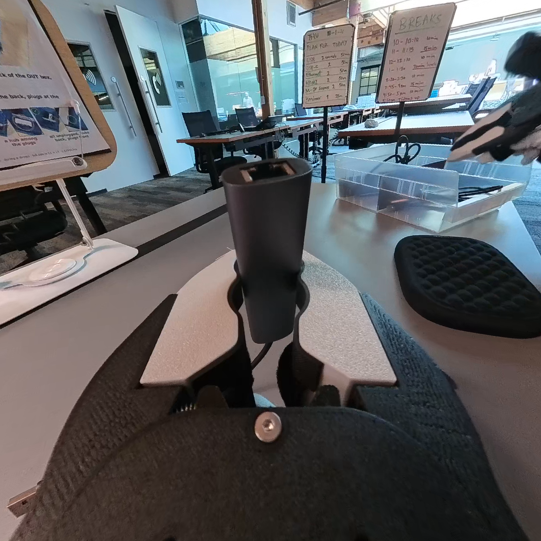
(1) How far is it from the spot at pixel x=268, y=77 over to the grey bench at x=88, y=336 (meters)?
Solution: About 5.003 m, straight-line.
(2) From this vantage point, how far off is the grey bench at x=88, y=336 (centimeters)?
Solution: Roughly 26.4 cm.
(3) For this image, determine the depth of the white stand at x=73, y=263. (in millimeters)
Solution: Depth: 393 mm.
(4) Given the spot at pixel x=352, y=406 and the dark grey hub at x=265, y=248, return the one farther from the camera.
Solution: the dark grey hub at x=265, y=248
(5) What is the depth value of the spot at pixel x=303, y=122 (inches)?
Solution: It's 129.9 in away.
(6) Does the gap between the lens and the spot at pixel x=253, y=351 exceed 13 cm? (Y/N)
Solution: Y.
